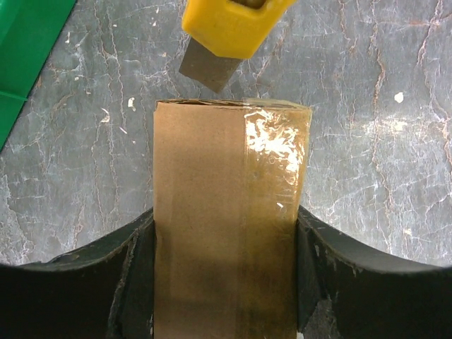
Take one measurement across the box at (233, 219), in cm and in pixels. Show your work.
True size ≈ 5.6 cm
Opposite edges: (155, 219), (296, 219)
Size in pixels = 296 - 155 = 141 px
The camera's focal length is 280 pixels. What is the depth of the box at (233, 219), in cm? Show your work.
Depth = focal length * true size / size in pixels = 280 * 5.6 / 141 = 11.1 cm
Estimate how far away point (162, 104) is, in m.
0.107
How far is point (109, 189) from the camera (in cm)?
22.6
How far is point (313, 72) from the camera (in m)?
0.205
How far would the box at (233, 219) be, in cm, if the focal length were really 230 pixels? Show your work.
Depth = focal length * true size / size in pixels = 230 * 5.6 / 141 = 9.1 cm
